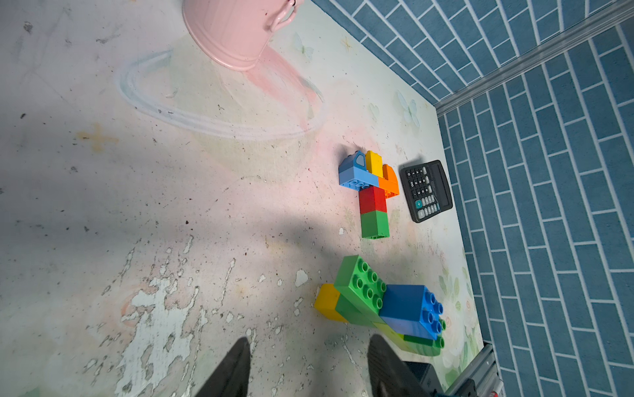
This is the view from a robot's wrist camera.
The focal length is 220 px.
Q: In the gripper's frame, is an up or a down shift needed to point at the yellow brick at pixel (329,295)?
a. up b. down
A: b.
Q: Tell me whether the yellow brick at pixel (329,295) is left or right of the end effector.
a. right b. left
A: a.
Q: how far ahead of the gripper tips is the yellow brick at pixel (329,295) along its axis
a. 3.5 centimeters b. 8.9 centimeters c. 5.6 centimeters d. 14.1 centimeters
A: d.
